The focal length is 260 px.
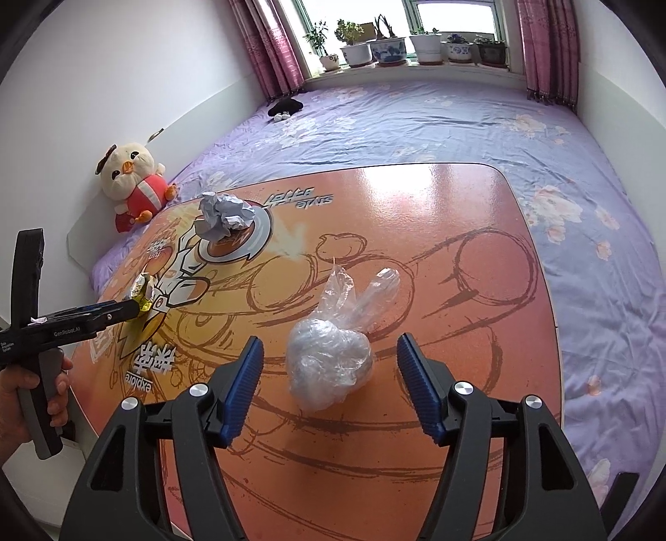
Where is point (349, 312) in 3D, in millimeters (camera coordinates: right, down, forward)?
(9, 20, 133)

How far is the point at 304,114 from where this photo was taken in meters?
1.29

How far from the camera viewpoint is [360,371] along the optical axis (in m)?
0.12

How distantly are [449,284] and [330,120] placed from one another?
1230 mm

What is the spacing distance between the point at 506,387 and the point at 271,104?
6.708 feet

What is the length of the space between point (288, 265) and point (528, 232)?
7.87 inches

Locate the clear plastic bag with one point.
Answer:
(333, 358)

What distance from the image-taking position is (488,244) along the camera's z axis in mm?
163

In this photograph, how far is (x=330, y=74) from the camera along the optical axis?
139.4 centimetres

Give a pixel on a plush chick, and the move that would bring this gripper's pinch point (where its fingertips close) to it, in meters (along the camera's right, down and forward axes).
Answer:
[133,183], offset (-0.948, -0.468, 0.758)

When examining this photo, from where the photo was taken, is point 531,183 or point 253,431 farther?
point 531,183

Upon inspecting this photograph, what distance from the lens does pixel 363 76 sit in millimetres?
1308

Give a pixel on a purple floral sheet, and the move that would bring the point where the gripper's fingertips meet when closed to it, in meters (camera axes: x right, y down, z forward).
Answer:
[458,125], offset (0.494, -0.625, 0.669)

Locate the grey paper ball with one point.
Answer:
[225, 217]

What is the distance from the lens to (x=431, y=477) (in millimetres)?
88

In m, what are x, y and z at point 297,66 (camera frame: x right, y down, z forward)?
(-0.259, -1.517, 1.398)

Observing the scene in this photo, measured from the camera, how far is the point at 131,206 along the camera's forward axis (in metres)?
0.94

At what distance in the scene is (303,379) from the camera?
109mm

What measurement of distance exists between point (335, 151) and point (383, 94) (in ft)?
2.28
